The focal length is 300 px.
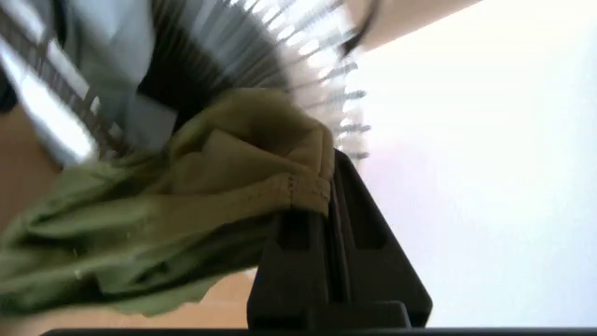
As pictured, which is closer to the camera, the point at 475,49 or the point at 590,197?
the point at 590,197

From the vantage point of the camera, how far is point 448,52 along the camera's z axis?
69.2 cm

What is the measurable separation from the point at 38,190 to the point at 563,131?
88.8cm

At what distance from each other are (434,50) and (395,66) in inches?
4.12

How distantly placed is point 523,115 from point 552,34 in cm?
16.0

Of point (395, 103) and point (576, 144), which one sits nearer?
point (576, 144)

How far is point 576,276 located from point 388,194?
0.36 m

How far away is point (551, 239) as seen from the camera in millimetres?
491

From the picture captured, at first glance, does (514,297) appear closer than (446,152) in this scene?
Yes

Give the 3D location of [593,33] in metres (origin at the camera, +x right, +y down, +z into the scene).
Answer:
(0.514, -0.235, 0.515)

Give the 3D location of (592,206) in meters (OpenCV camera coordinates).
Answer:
(0.465, 0.060, 0.466)

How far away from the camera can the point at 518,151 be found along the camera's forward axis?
21.90 inches

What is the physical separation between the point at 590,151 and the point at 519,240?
18.2 cm

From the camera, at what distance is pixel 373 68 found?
0.85 metres

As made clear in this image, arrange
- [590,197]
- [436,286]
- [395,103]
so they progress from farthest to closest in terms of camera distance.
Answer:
[395,103] → [436,286] → [590,197]

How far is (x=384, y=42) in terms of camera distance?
0.82 metres

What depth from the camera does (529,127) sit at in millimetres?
552

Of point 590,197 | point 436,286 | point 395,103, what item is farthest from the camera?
point 395,103

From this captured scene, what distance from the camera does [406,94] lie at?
2.467 ft

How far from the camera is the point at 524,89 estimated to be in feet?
1.87

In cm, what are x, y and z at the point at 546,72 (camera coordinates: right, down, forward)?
(46.4, -17.9, 55.2)

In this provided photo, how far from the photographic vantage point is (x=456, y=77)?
2.199 ft

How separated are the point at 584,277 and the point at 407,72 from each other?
53.6 cm
